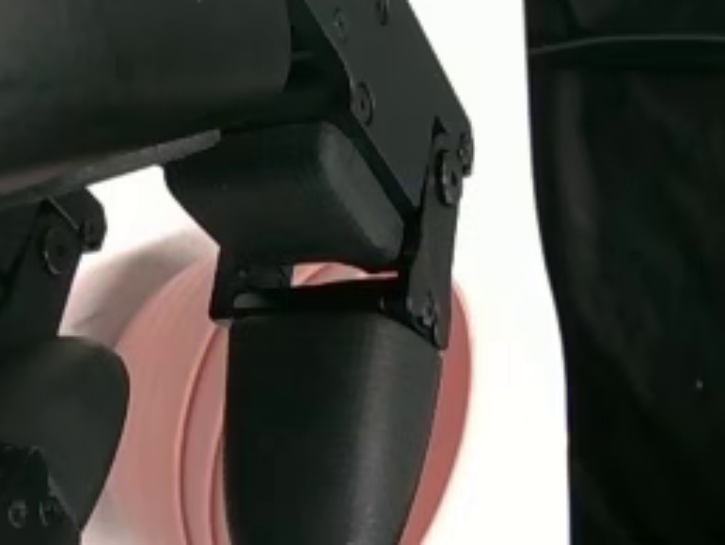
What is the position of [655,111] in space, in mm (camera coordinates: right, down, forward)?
(235, -127, 926)

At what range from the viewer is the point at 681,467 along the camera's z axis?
3.396 ft

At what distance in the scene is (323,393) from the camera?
0.131m

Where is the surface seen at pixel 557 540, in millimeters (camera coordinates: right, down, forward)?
(129, 178, 734)

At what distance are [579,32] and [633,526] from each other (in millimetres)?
477

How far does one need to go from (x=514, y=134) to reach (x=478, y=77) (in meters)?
0.056

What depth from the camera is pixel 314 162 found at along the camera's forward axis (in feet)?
0.385

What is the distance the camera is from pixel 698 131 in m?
0.918

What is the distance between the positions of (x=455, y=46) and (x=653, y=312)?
53.4 centimetres

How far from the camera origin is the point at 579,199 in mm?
975

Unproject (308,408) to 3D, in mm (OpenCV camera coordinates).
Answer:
(-6, 16, 131)

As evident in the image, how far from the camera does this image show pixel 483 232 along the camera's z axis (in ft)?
1.873

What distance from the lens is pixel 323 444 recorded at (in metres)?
0.130

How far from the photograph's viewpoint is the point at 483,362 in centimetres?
59.0

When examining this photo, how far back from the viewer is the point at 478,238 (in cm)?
56.9
